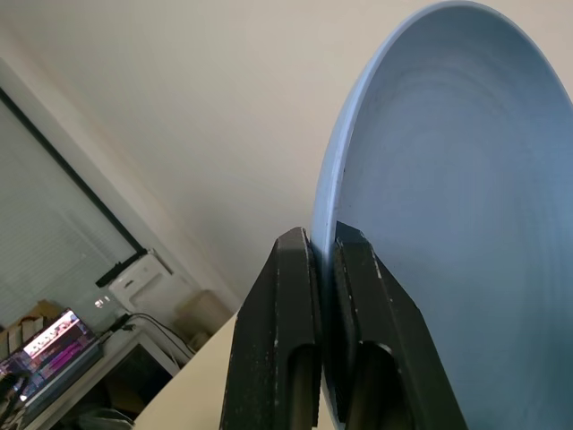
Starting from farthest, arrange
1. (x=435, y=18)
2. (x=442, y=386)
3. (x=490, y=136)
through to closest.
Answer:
(x=490, y=136)
(x=435, y=18)
(x=442, y=386)

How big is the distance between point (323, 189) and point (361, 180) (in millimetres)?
38

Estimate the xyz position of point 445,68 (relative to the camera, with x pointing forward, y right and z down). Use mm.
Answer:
(136, 64, -57)

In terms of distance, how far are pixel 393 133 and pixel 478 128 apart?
0.06m

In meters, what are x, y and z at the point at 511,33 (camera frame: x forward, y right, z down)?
(0.141, 0.093, -0.073)

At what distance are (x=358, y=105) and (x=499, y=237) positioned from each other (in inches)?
4.76

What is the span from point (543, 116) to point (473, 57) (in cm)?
5.7

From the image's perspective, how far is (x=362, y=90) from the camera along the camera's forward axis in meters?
0.09

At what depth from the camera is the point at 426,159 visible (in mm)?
138

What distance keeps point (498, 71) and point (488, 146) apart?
32 millimetres

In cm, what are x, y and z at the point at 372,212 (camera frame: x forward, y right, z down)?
(12.2, 3.1, -0.1)

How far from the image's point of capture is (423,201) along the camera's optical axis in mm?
137

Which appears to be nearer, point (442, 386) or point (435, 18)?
point (442, 386)

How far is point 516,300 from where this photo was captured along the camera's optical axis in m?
0.17

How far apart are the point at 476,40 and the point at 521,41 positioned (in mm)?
26

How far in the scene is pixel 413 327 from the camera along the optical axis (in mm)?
64

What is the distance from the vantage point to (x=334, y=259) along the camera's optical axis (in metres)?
0.08

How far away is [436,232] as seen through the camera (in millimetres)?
141

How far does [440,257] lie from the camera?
143 millimetres

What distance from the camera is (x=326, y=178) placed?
85 mm

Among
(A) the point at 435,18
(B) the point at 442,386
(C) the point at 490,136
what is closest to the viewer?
(B) the point at 442,386

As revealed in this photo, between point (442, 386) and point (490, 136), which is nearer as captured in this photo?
point (442, 386)

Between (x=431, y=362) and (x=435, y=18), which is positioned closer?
(x=431, y=362)
